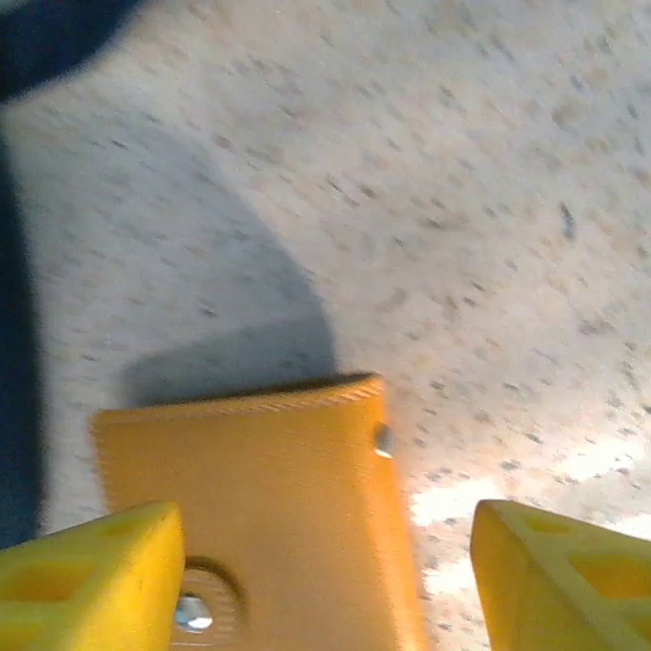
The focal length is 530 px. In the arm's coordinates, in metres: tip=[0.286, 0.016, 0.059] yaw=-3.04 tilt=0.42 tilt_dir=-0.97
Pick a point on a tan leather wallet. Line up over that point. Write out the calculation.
Tan leather wallet: pixel (280, 478)
Spot straight below the gripper: (355, 467)
Offset right in the picture ≈ -0.019 m
Offset up in the picture ≈ -0.004 m
Picture right, in the arm's axes = (cos(yaw), sin(yaw)) = (cos(-3.04), sin(-3.04)) = (-0.995, -0.101)
Picture up, in the arm's axes = (-sin(yaw), cos(yaw)) = (0.101, -0.995)
Move = offset right * picture right + offset up * picture up = -0.019 * (-0.995, -0.101) + (-0.004) * (0.101, -0.995) = (0.019, 0.006) m
New position = tip + move = (0.286, 0.016) + (0.019, 0.006) = (0.305, 0.022) m
Distance to move = sqrt(0.019^2 + 0.006^2) = 0.01992 m
Already lined up (within 0.02 m)? 0.01992 < 0.02, so yes
